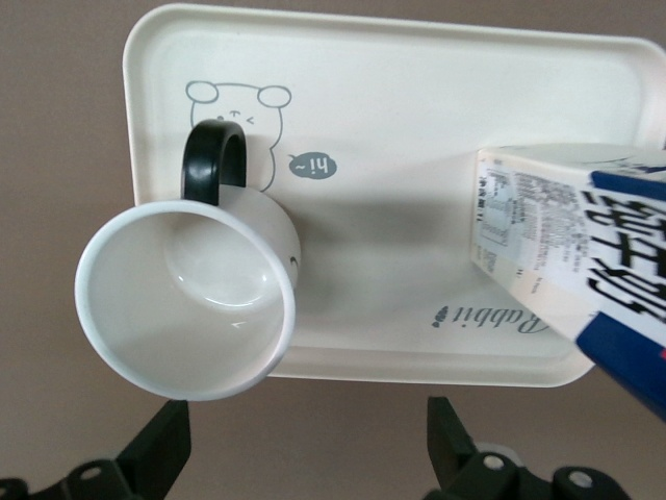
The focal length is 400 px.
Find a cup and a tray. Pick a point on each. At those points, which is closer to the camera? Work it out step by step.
Cup: pixel (185, 281), depth ≈ 26.2 cm
Tray: pixel (366, 115), depth ≈ 23.3 cm
Compare the depths: 23.3 < 26.2
Answer: tray
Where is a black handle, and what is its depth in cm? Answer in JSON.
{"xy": [215, 153], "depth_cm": 17.2}
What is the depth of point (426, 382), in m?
0.278
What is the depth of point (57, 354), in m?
0.279
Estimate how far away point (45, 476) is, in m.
0.309
